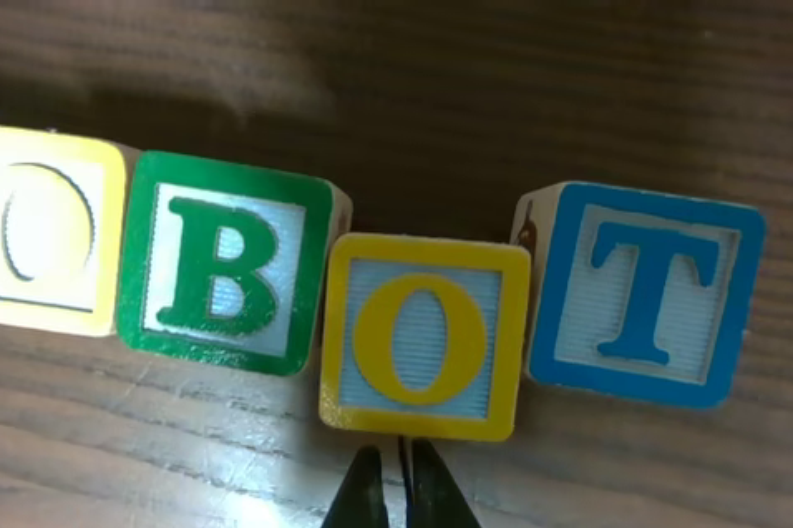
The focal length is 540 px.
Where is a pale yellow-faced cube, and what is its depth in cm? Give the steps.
Position in the image: (29, 185)
Opposite edges: (13, 324), (33, 131)
Span in the image = sqrt((33 - 13)^2 + (324 - 131)^2) = 194 px
Physical span ≈ 3.0 cm
Depth = focal length * physical span / span in the image = 540 * 3.0 / 194 = 8.4 cm
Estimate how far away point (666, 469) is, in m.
0.112
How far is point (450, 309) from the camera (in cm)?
7.9
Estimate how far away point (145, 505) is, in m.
0.117
